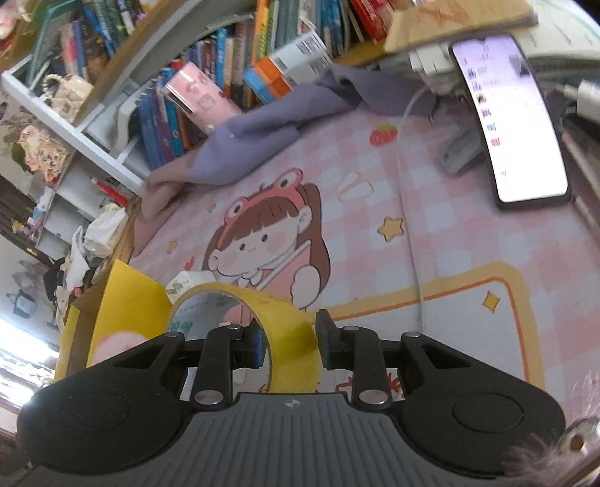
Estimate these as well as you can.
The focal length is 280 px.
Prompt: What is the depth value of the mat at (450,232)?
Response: Roughly 20.2cm.

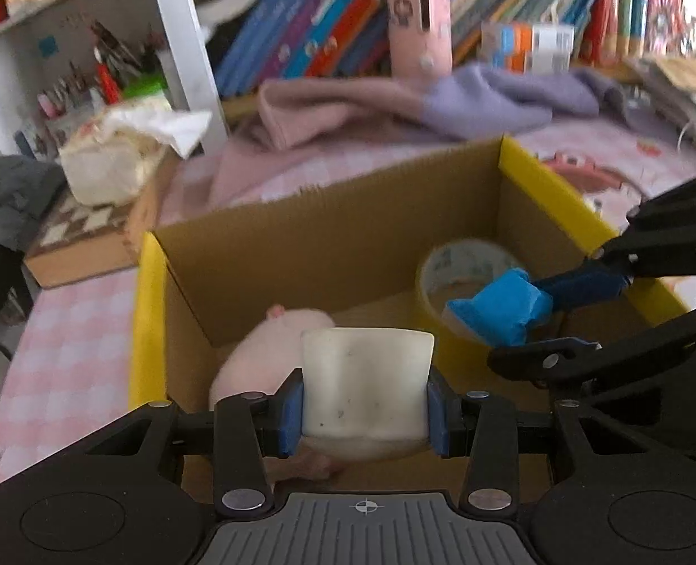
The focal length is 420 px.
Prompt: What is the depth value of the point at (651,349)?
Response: Roughly 9.6cm.

